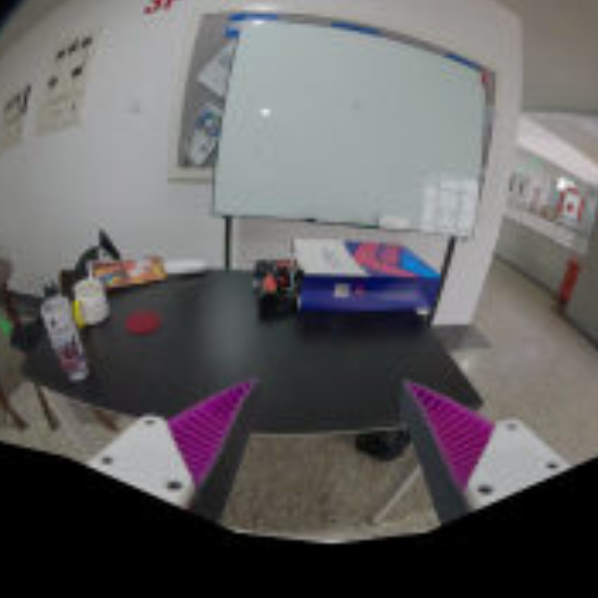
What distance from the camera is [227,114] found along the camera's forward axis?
1010 mm

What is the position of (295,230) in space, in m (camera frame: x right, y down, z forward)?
(-0.023, -0.377, 1.630)

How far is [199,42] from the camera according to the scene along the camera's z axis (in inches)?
42.73

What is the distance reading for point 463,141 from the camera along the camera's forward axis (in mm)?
1090

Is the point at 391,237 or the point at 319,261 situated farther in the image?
the point at 391,237

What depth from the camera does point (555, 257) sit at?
9.951ft

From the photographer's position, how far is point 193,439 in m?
0.101

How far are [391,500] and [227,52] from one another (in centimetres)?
209.9

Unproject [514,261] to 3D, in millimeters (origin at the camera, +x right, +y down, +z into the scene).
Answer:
(3473, -546, 3914)

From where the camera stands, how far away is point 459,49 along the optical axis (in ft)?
3.712

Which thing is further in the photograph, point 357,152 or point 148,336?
point 357,152

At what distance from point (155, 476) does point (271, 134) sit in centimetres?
120.8

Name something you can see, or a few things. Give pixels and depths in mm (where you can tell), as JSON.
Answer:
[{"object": "bottle", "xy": [66, 343]}, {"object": "dark table", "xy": [257, 370], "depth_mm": 567}]

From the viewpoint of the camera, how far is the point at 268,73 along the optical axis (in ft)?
3.122

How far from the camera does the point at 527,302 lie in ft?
9.168

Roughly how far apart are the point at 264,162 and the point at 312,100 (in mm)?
323

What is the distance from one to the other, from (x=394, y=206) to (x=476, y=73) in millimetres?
872
